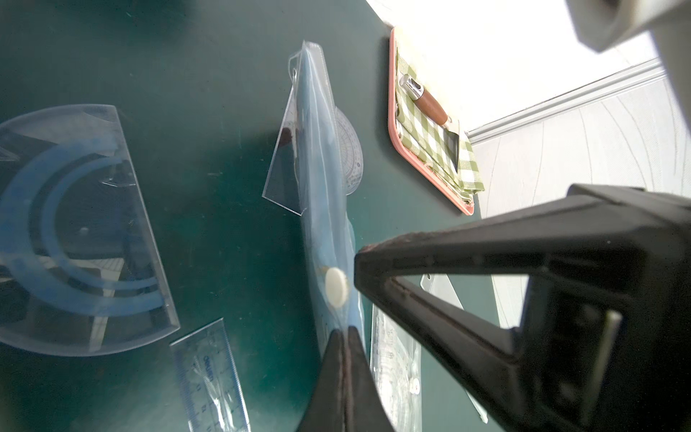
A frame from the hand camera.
viewer distance to the spot at x=143, y=230: 11.6 centimetres
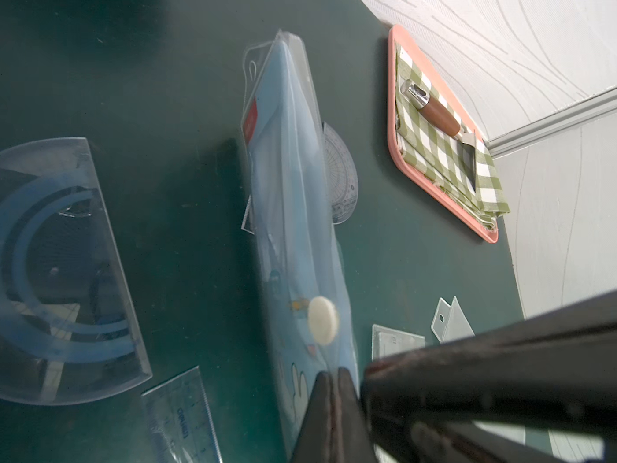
viewer distance to the spot at x=54, y=328: 12.2 centimetres
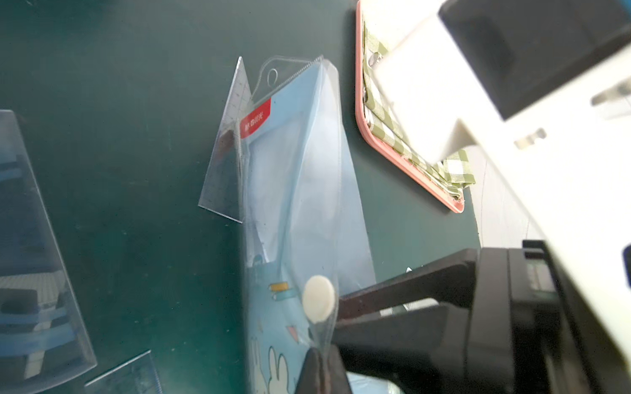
viewer distance to the spot at x=206, y=363: 14.9 centimetres
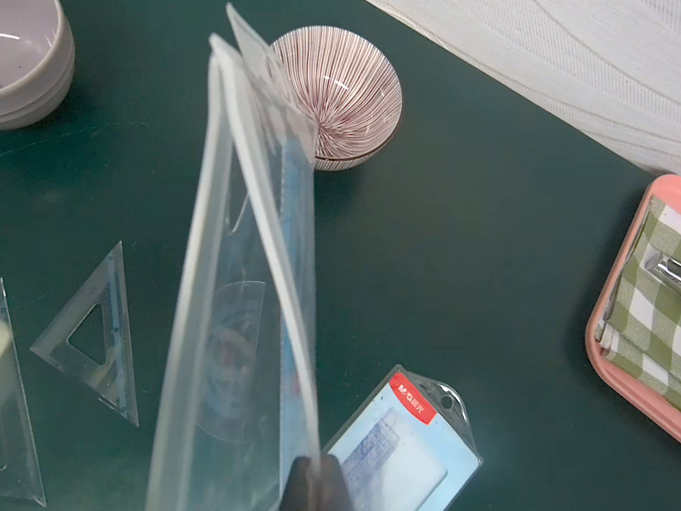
viewer distance to the spot at x=471, y=470: 28.5 centimetres
